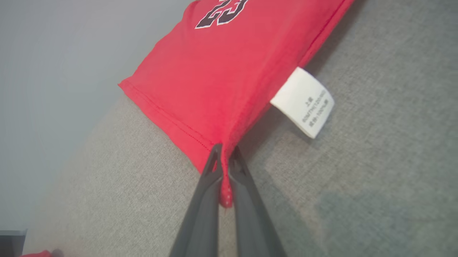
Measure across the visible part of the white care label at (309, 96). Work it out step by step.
Real size ≈ 2.5 cm
Edges: (290, 119), (321, 84)
Size in the image = √((321 - 290)² + (119 - 84)²) = 47 px
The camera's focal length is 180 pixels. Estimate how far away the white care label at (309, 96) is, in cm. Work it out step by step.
Distance = focal length × real size / size in the image = 180 × 2.5 / 47 = 9.6 cm
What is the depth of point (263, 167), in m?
0.120
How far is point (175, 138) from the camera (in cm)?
15.3
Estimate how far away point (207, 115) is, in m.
0.142
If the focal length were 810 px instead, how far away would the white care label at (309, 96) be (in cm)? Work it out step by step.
Distance = focal length × real size / size in the image = 810 × 2.5 / 47 = 43.1 cm
